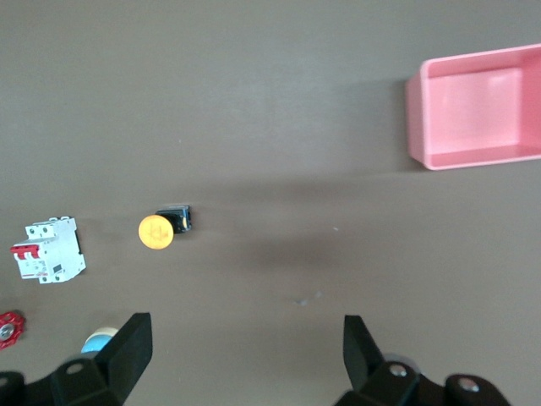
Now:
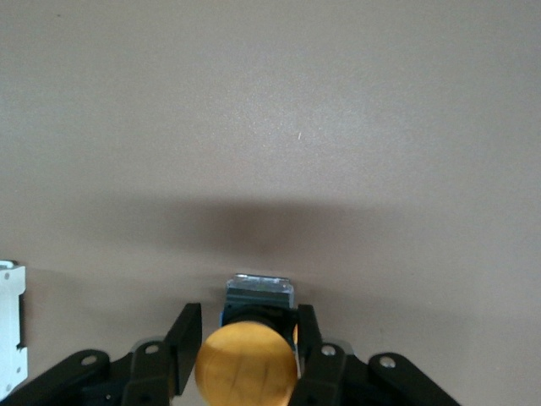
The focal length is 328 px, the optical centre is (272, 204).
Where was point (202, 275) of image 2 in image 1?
[151, 209]
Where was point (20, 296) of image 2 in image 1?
[75, 231]
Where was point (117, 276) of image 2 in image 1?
[114, 215]
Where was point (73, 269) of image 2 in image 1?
[95, 215]
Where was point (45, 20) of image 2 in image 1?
[60, 107]
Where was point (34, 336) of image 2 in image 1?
[85, 248]
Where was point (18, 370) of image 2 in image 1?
[81, 263]
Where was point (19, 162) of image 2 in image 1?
[62, 172]
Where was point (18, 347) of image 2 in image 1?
[79, 253]
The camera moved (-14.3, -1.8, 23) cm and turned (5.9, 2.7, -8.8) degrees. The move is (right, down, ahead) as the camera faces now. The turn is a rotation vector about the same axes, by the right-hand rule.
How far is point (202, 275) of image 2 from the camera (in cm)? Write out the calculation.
In image 1: (151, 209)
Lens distortion: small
With the camera's turn undone = (151, 209) rotated by (-5.9, -2.7, 8.8) degrees = (131, 223)
Disparity in x = 131 - 202 = -71 px
Pixels from centre = 131 - 272 = -141 px
Depth = (focal length * move right - pixels from centre * move ahead) / disparity = (328 * (-14.3) - (-141) * 23) / (-71) = (-4690.4 - (-3243)) / (-71) = -1447.4 / (-71) = 20.4 cm
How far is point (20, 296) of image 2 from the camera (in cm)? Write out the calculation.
In image 1: (75, 231)
Lens distortion: small
With the camera's turn undone = (75, 231) rotated by (-5.9, -2.7, 8.8) degrees = (47, 234)
Disparity in y = 234 - 296 = -62 px
Pixels from centre = 234 - 204 = 30 px
Depth = (focal length * move down - pixels from centre * move ahead) / disparity = (328 * (-1.8) - 30 * 23) / (-62) = (-590.4 - 690) / (-62) = -1280.4 / (-62) = 20.7 cm
